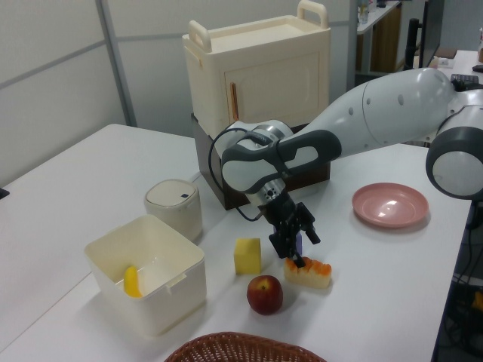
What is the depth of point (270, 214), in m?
1.003
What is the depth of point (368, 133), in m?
0.723
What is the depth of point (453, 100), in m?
0.670
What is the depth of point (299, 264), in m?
1.007
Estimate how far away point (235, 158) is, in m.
0.847
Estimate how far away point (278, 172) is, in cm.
81.5
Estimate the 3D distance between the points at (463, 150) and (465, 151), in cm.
0.3
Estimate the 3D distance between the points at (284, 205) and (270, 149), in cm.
22.9
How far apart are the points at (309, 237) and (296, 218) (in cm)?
8.2
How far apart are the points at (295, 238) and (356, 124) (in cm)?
36.3
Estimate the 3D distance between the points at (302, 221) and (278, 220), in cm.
7.4
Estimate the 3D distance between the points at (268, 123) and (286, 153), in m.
0.156
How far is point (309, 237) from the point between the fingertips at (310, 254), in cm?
4.9
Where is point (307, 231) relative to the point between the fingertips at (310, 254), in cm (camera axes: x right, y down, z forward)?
-0.3, -4.9, 3.0
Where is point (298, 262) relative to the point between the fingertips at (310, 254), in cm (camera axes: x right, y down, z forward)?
-3.4, 1.0, -4.8
